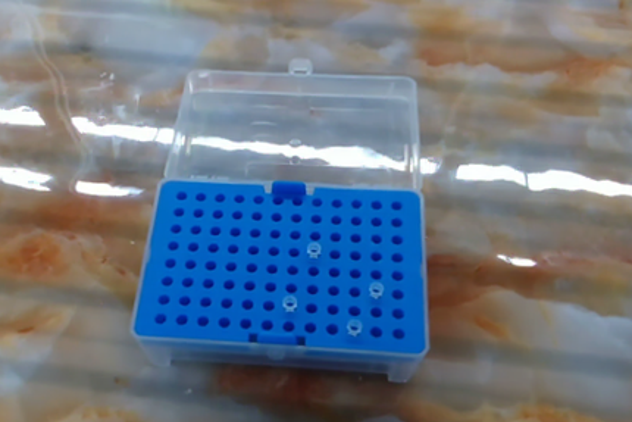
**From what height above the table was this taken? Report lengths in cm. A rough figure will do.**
About 29 centimetres.

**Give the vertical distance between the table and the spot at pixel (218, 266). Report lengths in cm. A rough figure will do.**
About 3 centimetres.

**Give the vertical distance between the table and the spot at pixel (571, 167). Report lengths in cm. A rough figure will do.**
About 0 centimetres.

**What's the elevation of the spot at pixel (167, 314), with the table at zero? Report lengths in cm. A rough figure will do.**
About 3 centimetres.

